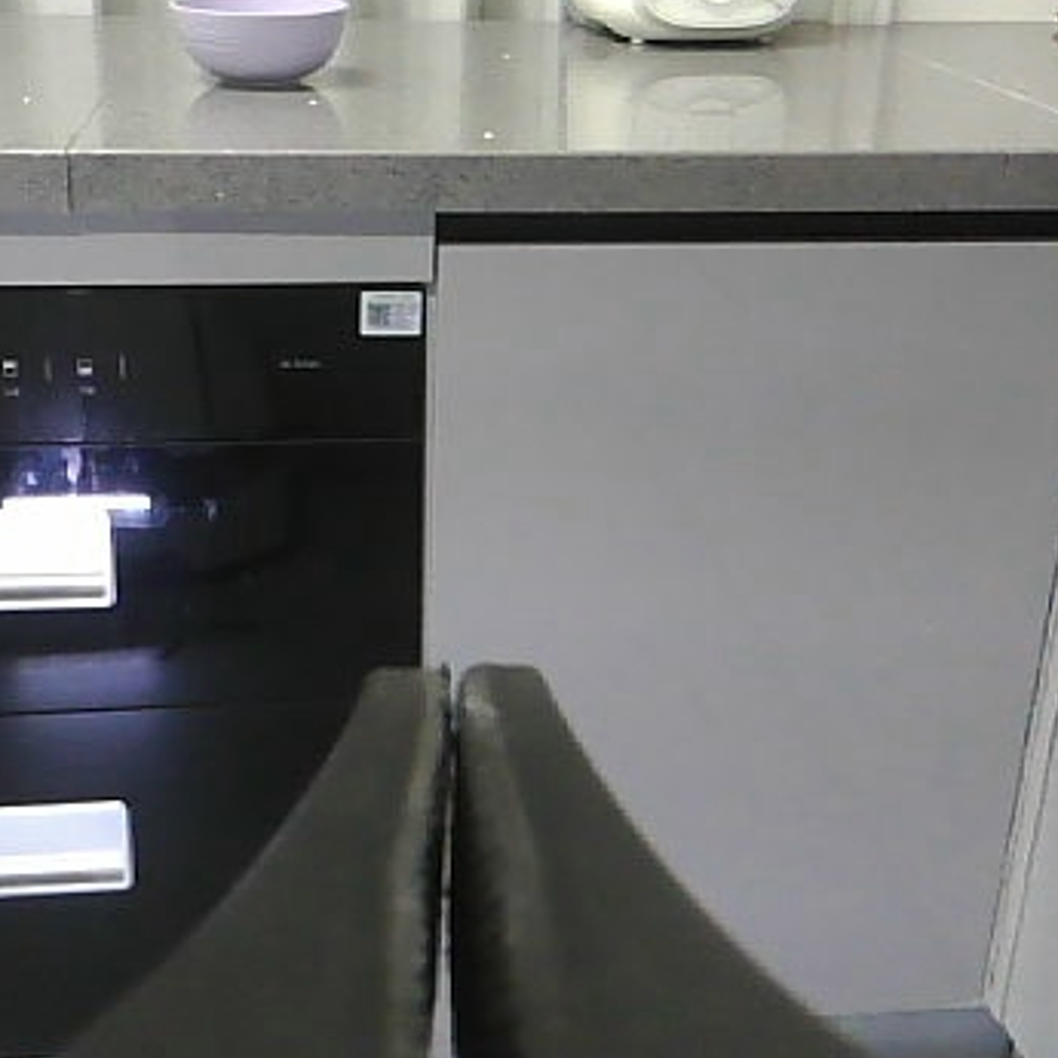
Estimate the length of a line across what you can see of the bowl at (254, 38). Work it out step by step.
Actual span ≈ 11.4 cm
Endpoints: (182, 38), (338, 38)
Span in pixels = 338 − 182 = 156 px
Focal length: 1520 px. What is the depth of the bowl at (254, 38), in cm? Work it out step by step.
Depth = focal length × actual span ÷ span in pixels = 1520 × 11.4 ÷ 156 = 111.1 cm
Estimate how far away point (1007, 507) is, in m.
1.09
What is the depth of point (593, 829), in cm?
9.1
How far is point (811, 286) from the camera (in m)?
1.01
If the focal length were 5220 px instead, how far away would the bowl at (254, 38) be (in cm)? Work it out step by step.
Depth = focal length × actual span ÷ span in pixels = 5220 × 11.4 ÷ 156 = 381.5 cm
